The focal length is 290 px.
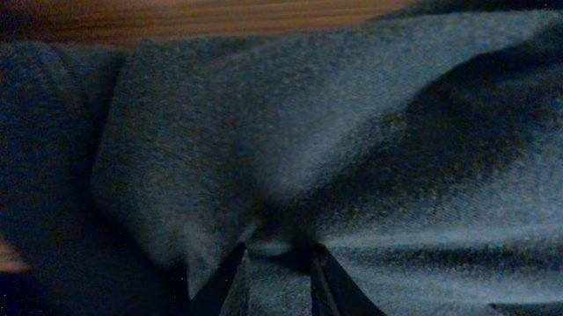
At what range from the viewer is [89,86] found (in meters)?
0.113

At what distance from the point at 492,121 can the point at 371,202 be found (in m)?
0.049

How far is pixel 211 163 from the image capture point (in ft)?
0.354

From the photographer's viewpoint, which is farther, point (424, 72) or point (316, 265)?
point (424, 72)

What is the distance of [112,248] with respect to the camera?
11.7 cm

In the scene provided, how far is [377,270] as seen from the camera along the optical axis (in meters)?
0.102

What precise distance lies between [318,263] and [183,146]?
0.065 meters

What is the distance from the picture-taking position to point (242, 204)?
0.106 m

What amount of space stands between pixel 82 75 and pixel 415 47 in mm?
126

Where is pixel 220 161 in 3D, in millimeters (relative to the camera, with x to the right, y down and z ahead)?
(-23, 1, 108)

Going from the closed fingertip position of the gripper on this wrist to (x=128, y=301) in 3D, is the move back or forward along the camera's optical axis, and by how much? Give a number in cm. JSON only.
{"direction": "forward", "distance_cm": 2.0}

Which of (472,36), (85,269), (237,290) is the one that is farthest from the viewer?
(85,269)

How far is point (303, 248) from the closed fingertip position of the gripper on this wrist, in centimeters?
1.1

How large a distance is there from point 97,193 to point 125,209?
0.047ft

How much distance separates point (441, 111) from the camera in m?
0.102

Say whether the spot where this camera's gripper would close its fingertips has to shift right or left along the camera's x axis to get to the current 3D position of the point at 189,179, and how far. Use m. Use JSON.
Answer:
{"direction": "left", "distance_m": 0.034}

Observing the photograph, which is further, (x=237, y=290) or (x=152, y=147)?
(x=152, y=147)

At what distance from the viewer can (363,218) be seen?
9.8cm

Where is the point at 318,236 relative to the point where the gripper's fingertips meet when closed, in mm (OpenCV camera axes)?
(13, -7, 4)

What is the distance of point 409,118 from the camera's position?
10.4cm

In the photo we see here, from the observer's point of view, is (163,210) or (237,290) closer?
(237,290)

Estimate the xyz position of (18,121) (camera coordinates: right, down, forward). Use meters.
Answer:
(-0.102, -0.014, 0.109)

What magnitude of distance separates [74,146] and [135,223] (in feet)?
0.133

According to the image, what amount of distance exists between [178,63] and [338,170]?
0.235ft

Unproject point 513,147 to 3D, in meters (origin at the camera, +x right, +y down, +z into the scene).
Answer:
(0.076, -0.004, 0.093)

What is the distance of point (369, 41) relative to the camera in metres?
0.096

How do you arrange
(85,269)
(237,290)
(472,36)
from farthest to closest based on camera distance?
1. (85,269)
2. (472,36)
3. (237,290)
